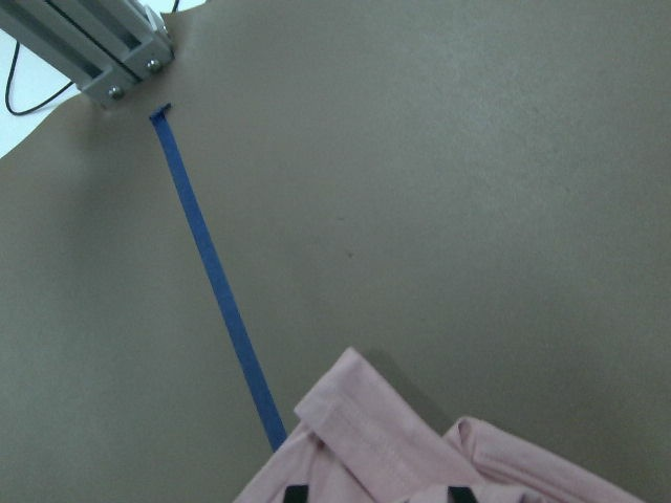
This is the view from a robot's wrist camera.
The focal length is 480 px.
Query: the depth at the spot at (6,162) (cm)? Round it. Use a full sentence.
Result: Measured from the camera, the spot at (6,162) is 37 cm away.
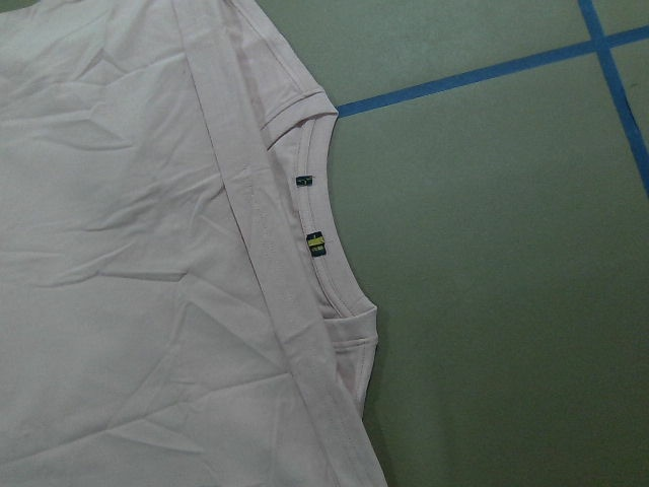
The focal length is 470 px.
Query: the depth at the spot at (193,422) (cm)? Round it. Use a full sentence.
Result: Measured from the camera, the spot at (193,422) is 34 cm away.
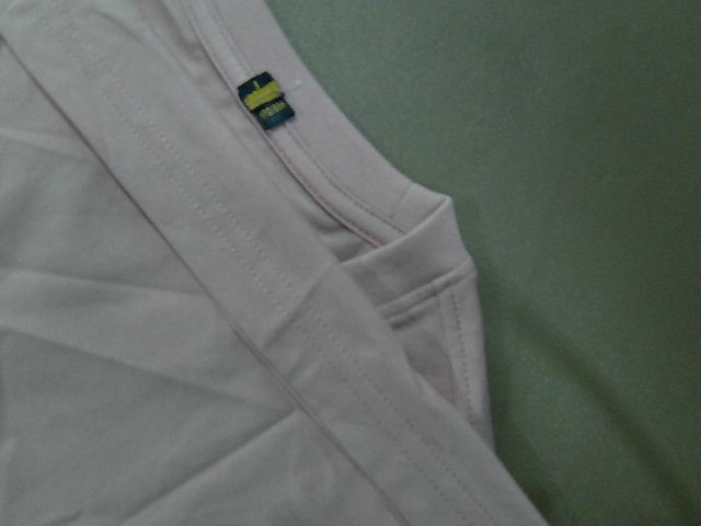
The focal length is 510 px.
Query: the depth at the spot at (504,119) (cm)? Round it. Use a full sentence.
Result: Measured from the camera, the spot at (504,119) is 16 cm away.
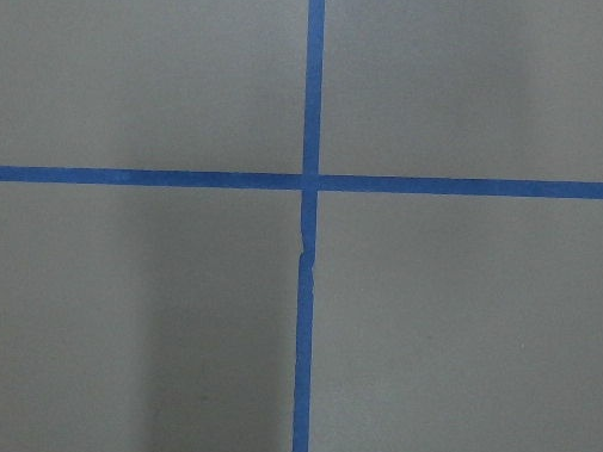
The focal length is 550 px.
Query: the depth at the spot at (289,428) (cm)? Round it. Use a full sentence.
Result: Measured from the camera, the spot at (289,428) is 35 cm away.
